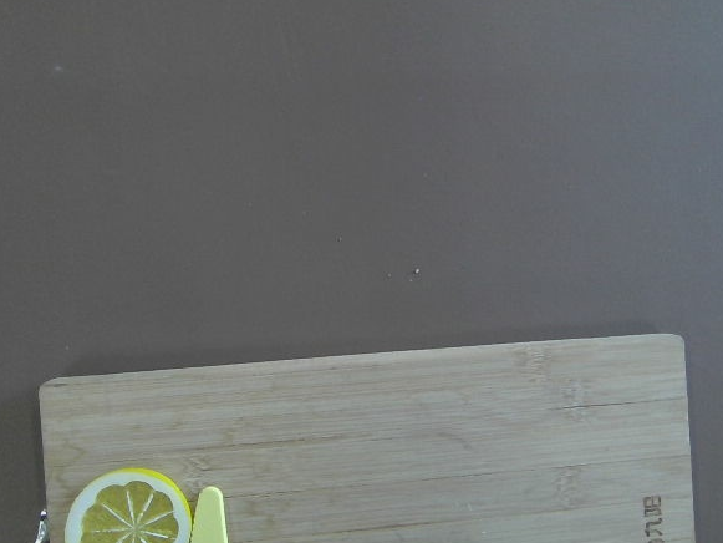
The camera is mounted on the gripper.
Could you check if the surface at x=90, y=138 is closer to the camera than 20 cm? (Y/N)
N
The surface at x=317, y=310 — depth? No need to be exact.
31 cm
Can you tell how far the surface at x=264, y=426 is from the camera? No need to be exact.
29 cm
The surface at x=570, y=15 closer than 10 cm to the lens? (Y/N)
N
Guess how far the surface at x=416, y=323 is from the lens. No need to be exact.
31 cm
